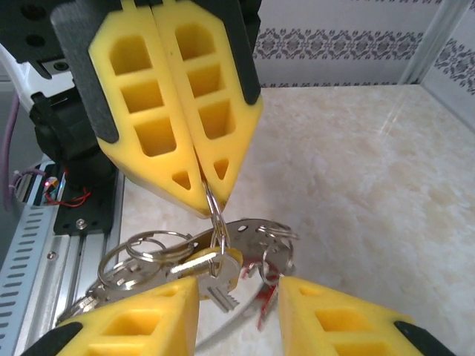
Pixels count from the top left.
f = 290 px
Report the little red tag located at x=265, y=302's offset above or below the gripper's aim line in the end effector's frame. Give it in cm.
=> 20.4 centimeters down.
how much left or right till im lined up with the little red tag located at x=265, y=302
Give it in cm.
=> 3.3 centimeters to the right.
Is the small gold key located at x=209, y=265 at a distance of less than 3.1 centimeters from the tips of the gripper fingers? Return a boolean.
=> True
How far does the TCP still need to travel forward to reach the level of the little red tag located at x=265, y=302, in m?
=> 0.176 meters.
